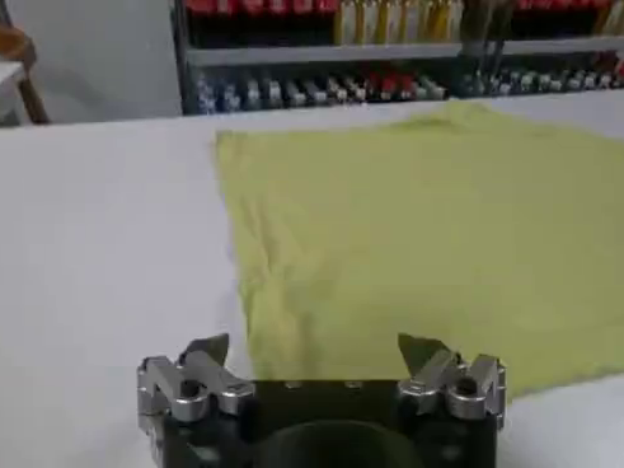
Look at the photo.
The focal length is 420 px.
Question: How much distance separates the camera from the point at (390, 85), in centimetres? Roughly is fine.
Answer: about 142 centimetres

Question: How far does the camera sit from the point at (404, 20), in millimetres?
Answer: about 1331 millimetres

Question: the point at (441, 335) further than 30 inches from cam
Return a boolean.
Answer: false

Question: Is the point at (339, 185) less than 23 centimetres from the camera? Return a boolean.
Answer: false

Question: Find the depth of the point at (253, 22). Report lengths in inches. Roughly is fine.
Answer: about 49 inches

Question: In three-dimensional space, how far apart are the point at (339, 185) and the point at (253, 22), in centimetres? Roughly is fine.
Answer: about 99 centimetres

